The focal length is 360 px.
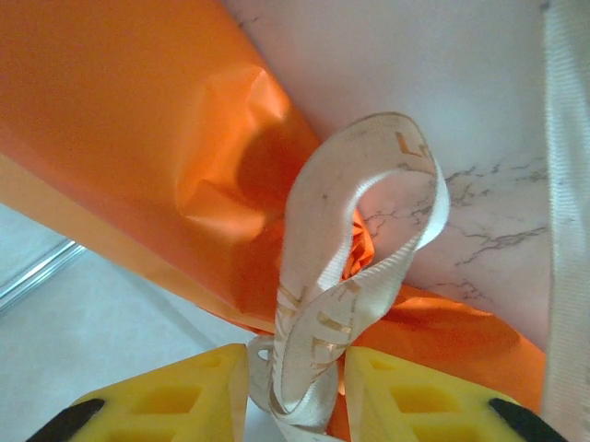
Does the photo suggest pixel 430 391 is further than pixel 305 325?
No

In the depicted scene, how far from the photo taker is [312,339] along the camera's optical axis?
92mm

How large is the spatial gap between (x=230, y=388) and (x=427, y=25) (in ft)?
0.287

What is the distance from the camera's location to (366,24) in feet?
0.286

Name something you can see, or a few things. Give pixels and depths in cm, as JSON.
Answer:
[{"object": "loose ribbon", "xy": [341, 212], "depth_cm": 8.6}]

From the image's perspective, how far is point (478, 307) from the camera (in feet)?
0.426

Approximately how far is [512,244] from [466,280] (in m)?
0.026

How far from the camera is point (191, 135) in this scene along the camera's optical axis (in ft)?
0.287

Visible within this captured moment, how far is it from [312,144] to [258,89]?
0.026 m

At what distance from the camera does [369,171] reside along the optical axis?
0.084 m

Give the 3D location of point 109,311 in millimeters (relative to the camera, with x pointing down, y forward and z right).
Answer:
(170, 699, -360)

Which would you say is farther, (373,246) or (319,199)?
(373,246)

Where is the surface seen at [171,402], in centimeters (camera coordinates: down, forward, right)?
(3.6, 7.3, -2.5)

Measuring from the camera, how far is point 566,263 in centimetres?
9.2

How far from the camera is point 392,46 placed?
0.087m

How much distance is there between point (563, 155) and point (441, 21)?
4.0 cm

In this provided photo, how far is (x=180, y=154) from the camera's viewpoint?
0.284ft

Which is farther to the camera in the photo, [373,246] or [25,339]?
[25,339]
